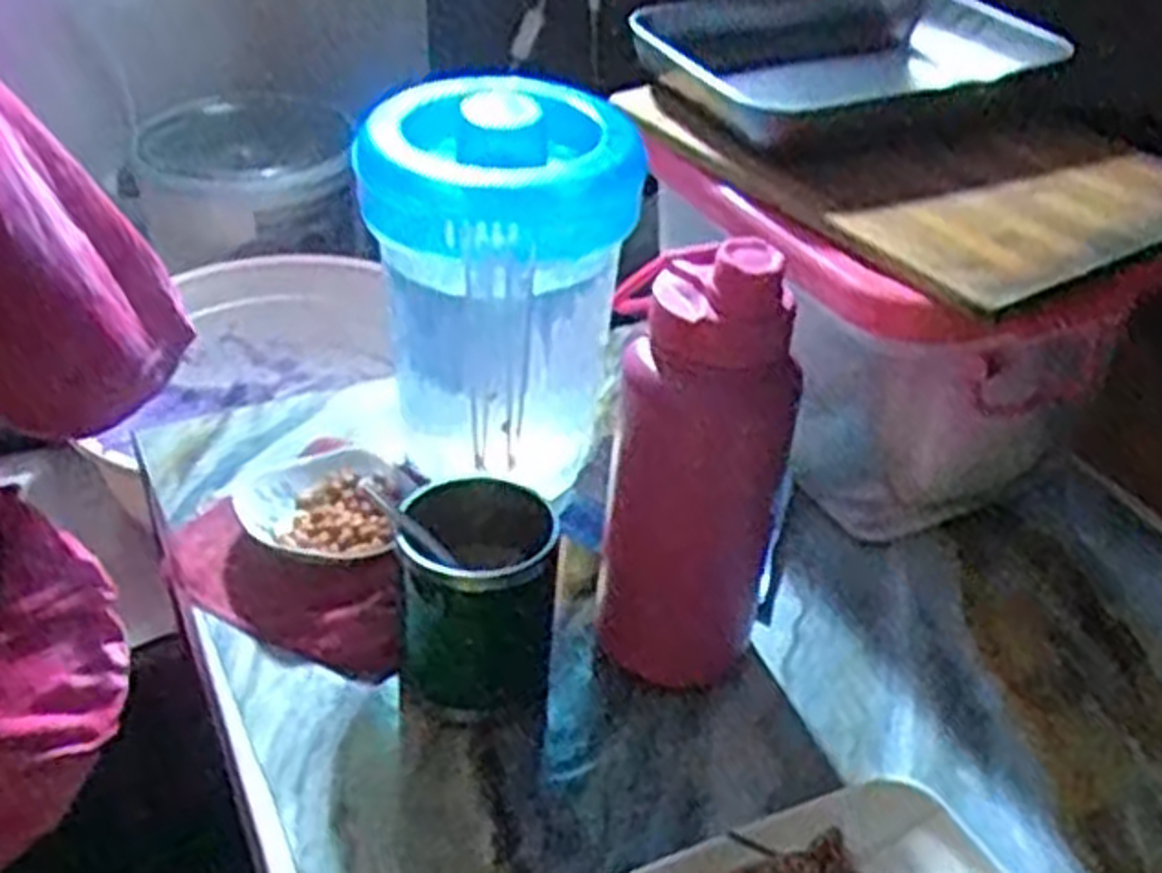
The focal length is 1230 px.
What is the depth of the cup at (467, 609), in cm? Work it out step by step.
Opposite edges: (477, 475), (478, 713)
Real size ≈ 12.8 cm
Size in the image = sqrt((478 - 477)^2 + (713 - 475)^2) = 238 px
Depth = focal length * real size / size in the image = 1230 * 12.8 / 238 = 66.2 cm
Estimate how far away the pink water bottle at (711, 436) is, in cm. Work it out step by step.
Opposite edges: (728, 239), (682, 687)
Real size ≈ 24.0 cm
Size in the image = sqrt((728 - 682)^2 + (687 - 239)^2) = 450 px
Depth = focal length * real size / size in the image = 1230 * 24.0 / 450 = 65.6 cm
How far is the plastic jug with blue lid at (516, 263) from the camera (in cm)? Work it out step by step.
Opposite edges: (541, 79), (543, 496)
Real size ≈ 25.9 cm
Size in the image = sqrt((543 - 541)^2 + (496 - 79)^2) = 417 px
Depth = focal length * real size / size in the image = 1230 * 25.9 / 417 = 76.4 cm
